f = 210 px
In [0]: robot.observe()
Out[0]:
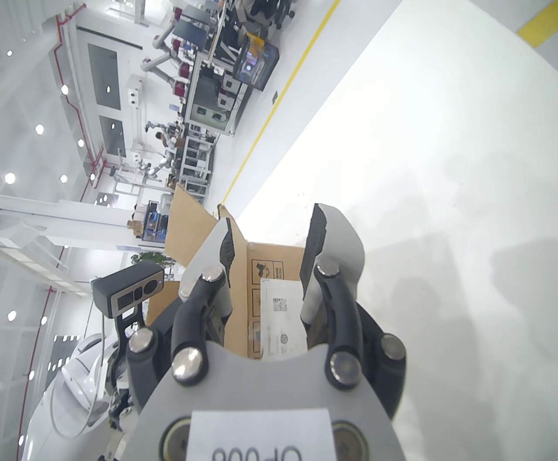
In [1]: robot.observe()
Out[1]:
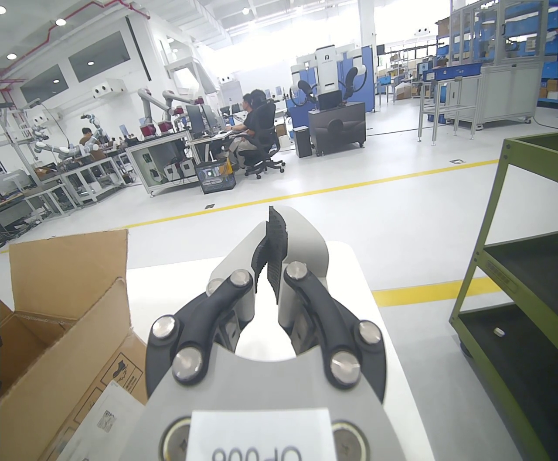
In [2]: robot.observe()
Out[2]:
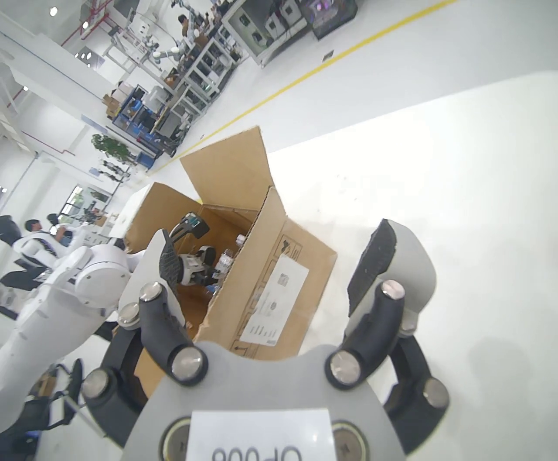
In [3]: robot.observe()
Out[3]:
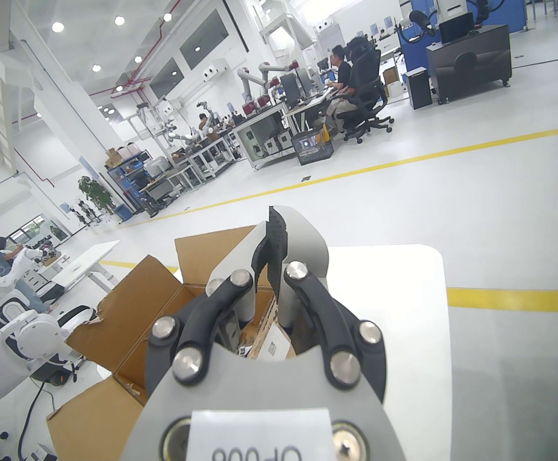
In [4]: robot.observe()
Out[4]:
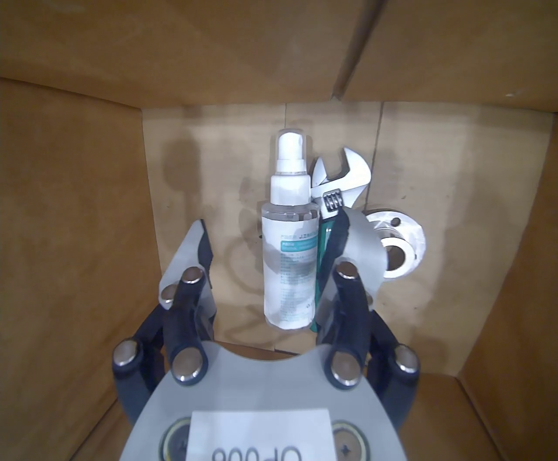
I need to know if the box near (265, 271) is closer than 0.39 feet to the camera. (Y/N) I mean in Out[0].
N
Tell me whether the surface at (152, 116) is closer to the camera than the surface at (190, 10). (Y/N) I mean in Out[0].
N
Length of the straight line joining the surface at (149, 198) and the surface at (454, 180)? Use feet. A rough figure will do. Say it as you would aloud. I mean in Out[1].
Fifteen feet
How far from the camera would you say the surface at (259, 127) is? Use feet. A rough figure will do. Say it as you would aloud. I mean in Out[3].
Twelve feet
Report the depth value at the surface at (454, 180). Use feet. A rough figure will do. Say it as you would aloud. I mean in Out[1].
Seven feet
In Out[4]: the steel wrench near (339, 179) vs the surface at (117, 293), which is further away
The surface at (117, 293)
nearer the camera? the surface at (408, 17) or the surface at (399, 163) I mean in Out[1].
The surface at (399, 163)
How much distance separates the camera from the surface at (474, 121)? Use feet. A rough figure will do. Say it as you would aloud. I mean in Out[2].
One foot
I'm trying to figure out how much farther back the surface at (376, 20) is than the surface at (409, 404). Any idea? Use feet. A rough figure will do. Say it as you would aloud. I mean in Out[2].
Six feet
